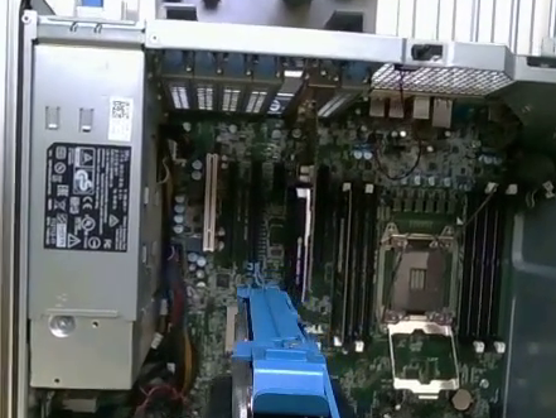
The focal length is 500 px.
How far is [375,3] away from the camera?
491mm

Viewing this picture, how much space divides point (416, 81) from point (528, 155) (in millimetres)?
157

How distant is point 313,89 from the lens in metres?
0.36

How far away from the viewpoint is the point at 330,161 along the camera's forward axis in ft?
1.51

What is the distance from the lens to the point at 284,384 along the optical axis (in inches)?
4.55

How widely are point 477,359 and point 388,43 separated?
0.32 metres

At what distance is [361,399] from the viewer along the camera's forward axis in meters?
0.46

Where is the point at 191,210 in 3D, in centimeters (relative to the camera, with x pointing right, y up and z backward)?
(-7.8, -0.1, -44.1)

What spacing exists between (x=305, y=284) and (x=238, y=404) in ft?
0.86

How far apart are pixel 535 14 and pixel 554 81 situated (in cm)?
21.0

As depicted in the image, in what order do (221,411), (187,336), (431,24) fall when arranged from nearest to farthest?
1. (221,411)
2. (187,336)
3. (431,24)

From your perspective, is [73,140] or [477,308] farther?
[477,308]

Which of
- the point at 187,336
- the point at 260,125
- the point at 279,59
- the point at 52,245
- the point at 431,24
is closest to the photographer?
the point at 52,245

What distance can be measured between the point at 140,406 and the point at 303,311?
16.6cm

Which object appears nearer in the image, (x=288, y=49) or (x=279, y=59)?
(x=288, y=49)

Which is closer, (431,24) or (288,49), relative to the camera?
(288,49)

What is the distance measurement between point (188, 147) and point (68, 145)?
15.8 centimetres

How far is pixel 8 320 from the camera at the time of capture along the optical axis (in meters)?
0.44

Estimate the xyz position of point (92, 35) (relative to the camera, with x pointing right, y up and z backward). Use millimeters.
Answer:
(-109, 101, -291)

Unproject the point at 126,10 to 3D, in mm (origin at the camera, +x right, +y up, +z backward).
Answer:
(-99, 129, -327)

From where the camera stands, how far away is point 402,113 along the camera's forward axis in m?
0.46

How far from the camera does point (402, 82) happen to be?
394mm

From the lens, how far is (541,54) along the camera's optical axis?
34.9 cm
